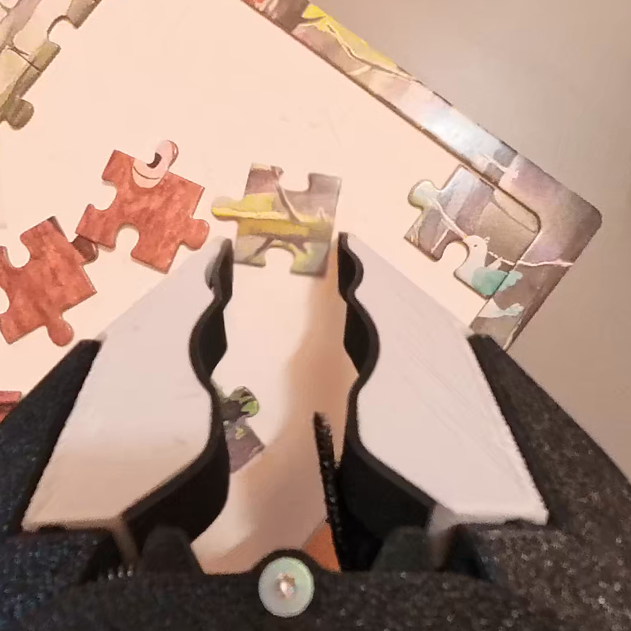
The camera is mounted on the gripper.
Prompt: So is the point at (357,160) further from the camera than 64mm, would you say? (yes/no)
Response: Yes.

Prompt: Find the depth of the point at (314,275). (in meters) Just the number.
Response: 0.156

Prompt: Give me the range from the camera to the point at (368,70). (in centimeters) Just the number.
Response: 15.6

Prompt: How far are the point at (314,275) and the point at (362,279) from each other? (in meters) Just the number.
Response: 0.046

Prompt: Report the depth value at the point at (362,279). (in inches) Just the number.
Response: 4.4

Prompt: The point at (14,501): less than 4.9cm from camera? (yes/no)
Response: No.

